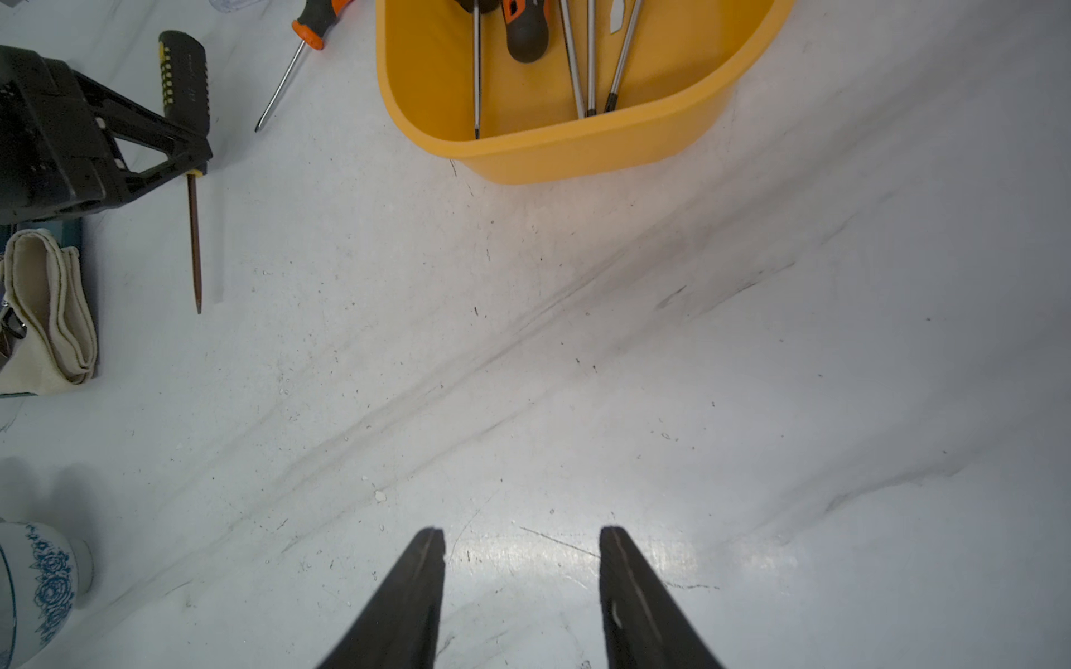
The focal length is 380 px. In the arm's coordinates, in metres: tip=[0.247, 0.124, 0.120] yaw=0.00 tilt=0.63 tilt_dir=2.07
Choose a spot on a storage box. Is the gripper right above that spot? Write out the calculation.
Storage box: pixel (555, 154)
Spot straight below the gripper: (591, 456)
Error right in the image: about -0.006 m
Error up in the image: about 0.126 m
Image right, in the arm's axes = (cos(yaw), sin(yaw)) = (cos(0.00), sin(0.00)) = (1.000, 0.000)
Image up, in the arm's axes = (-sin(yaw), cos(yaw)) = (0.000, 1.000)
Move = error right * image right + error up * image up = -0.006 * (1.000, 0.000) + 0.126 * (0.000, 1.000) = (-0.006, 0.126) m
Target = tip + move = (0.247, 0.124) + (-0.006, 0.126) = (0.241, 0.250) m
Distance to move = sqrt((-0.006)^2 + 0.126^2) = 0.126 m
Lined up (within 0.02 m)? 0.126 >= 0.02, so no
